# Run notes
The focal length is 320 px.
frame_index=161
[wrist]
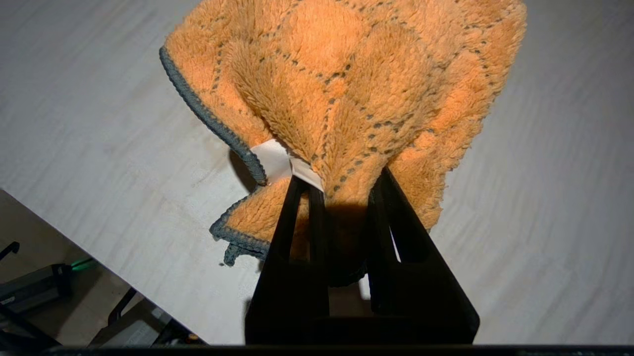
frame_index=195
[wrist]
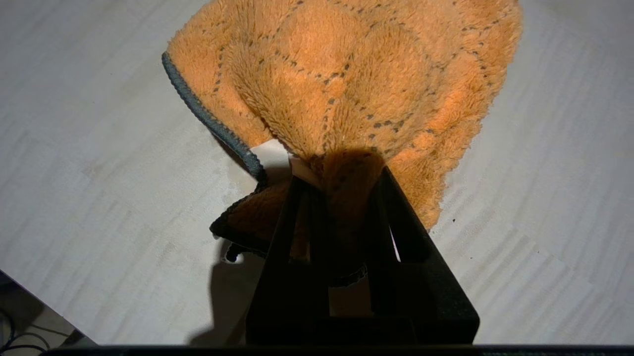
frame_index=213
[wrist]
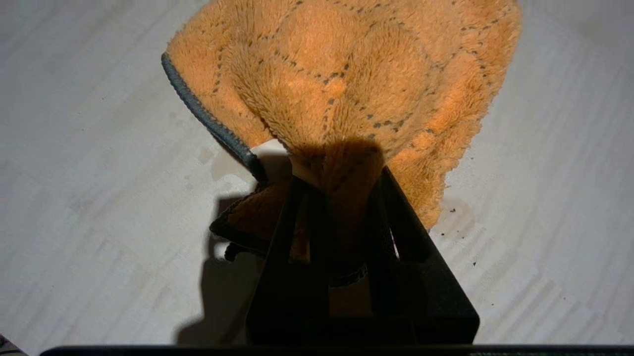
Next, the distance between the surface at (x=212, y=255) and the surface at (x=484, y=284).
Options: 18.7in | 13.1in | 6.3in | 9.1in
6.3in
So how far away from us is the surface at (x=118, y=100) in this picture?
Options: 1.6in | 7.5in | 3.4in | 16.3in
7.5in
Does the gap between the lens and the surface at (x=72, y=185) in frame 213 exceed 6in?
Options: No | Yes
Yes
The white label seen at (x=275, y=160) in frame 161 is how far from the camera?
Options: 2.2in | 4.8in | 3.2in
4.8in
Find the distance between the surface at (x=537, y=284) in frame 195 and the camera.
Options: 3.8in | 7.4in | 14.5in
7.4in
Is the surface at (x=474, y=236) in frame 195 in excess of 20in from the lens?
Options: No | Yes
No
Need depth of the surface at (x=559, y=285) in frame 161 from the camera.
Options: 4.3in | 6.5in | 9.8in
9.8in
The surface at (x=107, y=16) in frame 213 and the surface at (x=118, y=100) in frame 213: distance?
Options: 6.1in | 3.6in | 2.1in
2.1in
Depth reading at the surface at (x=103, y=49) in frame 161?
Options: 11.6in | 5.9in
11.6in
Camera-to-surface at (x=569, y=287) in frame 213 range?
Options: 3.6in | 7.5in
7.5in
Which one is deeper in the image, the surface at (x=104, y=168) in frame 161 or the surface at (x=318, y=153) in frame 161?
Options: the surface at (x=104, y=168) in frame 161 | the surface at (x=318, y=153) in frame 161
the surface at (x=104, y=168) in frame 161
